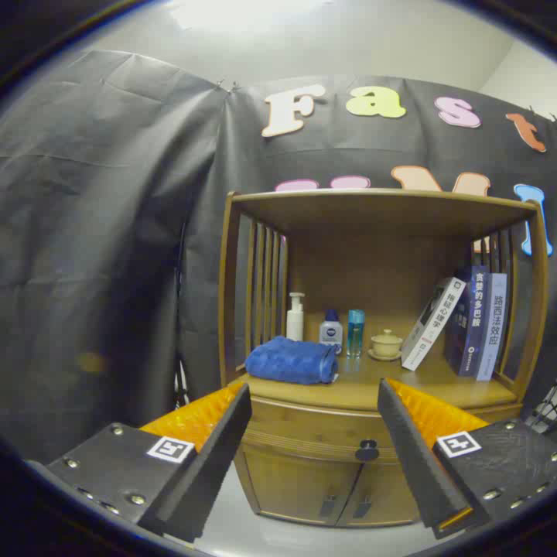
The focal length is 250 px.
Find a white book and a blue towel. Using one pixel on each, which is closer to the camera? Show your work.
White book: pixel (431, 322), depth ≈ 51.3 cm
Blue towel: pixel (283, 360), depth ≈ 45.0 cm
Comparison: 45.0 < 51.3
Answer: blue towel
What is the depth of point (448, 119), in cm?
71.2
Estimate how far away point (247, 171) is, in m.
0.815
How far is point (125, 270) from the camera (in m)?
0.557
